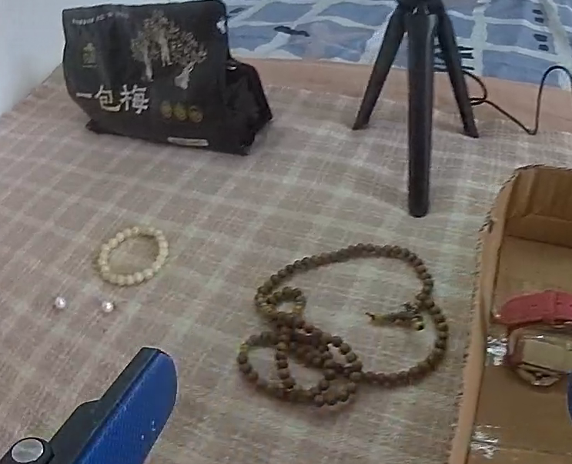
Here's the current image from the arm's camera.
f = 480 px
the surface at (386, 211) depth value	36.0 centimeters
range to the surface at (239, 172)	41.9 centimeters
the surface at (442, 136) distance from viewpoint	43.2 centimeters
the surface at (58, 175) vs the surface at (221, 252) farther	the surface at (58, 175)
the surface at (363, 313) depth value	29.1 centimeters
